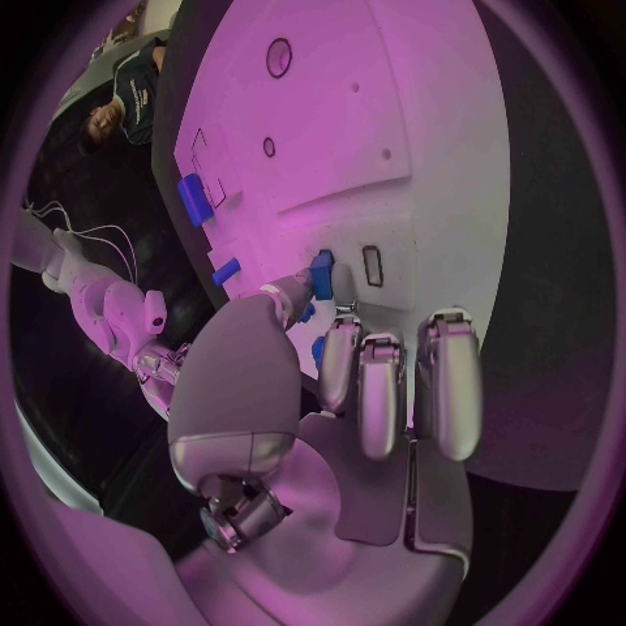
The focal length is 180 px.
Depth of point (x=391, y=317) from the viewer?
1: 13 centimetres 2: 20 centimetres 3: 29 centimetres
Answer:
1
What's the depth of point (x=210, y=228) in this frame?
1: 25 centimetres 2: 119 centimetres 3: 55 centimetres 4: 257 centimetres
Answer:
1
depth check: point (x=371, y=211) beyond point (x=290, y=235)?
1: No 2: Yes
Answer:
1
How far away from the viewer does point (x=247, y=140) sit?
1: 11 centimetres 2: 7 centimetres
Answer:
1
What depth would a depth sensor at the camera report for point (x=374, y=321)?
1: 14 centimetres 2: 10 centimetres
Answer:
1
